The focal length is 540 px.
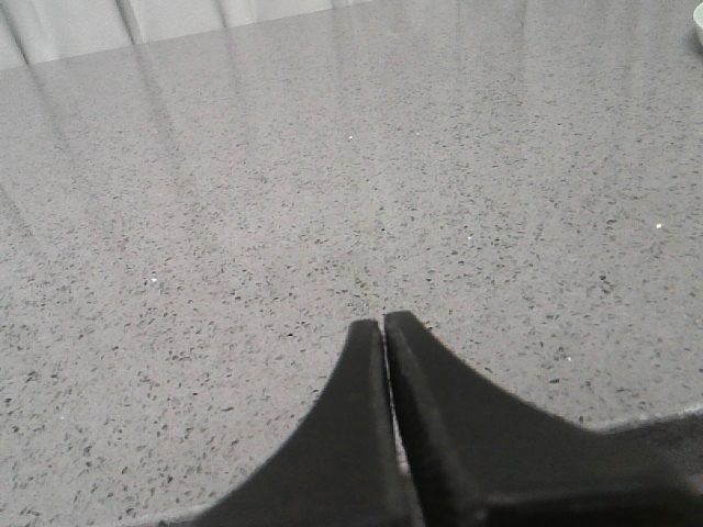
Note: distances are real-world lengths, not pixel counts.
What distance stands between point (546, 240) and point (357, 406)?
18.2 centimetres

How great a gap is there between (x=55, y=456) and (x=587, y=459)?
182mm

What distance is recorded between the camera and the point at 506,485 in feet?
0.180

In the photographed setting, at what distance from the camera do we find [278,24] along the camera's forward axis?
2.101 ft

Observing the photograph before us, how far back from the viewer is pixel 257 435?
0.180 metres

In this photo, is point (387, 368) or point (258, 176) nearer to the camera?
point (387, 368)

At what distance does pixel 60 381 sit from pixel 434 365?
17.8 centimetres

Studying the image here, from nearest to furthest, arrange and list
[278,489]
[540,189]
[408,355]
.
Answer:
1. [278,489]
2. [408,355]
3. [540,189]

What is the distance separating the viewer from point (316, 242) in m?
0.265

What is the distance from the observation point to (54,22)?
0.640 meters

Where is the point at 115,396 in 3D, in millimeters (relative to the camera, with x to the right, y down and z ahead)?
(-83, 58, 202)

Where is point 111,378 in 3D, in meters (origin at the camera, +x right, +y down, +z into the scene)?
(-0.088, 0.053, 0.210)

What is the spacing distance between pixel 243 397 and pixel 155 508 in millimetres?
43

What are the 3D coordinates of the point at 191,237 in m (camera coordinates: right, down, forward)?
(-0.078, -0.001, 0.285)

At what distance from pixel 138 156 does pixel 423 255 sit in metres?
0.235

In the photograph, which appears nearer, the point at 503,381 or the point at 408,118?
the point at 503,381

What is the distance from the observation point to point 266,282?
0.245m

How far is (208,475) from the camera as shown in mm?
170

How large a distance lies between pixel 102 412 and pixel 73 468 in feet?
0.072

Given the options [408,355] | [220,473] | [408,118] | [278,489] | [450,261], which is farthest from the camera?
[408,118]

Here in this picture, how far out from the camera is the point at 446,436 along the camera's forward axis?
0.069 m

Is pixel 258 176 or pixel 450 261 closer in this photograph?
pixel 450 261

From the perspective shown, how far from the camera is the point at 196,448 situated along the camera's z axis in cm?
17.9
